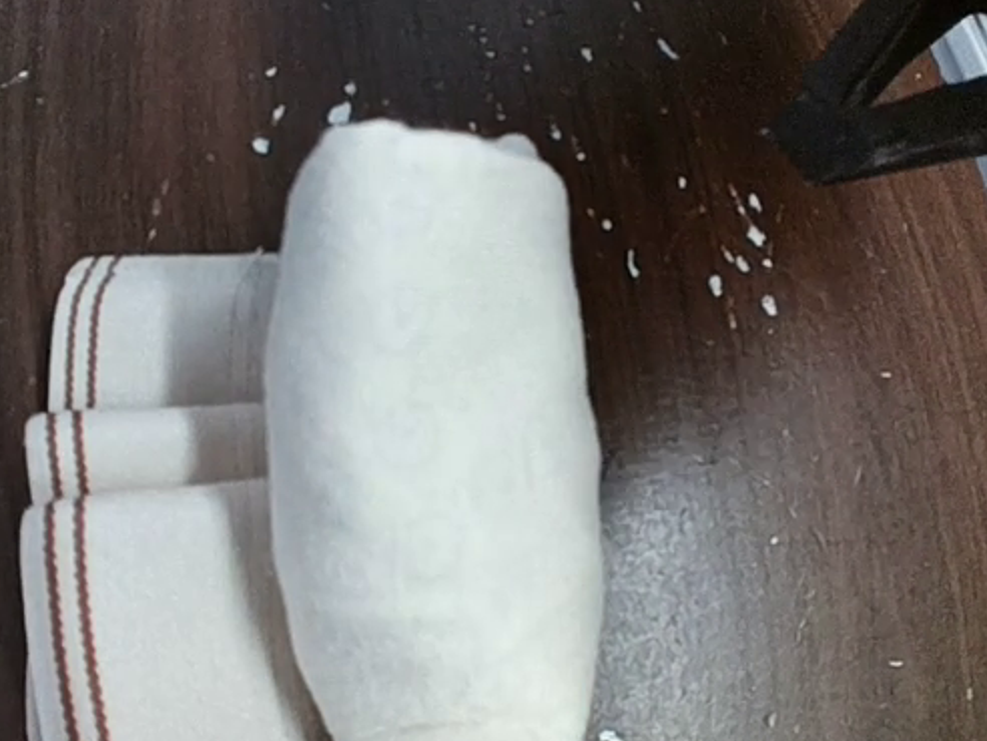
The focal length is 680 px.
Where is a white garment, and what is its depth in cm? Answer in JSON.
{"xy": [434, 432], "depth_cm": 6.1}
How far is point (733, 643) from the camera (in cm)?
11.4
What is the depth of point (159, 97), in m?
0.108
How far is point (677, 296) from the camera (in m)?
0.123
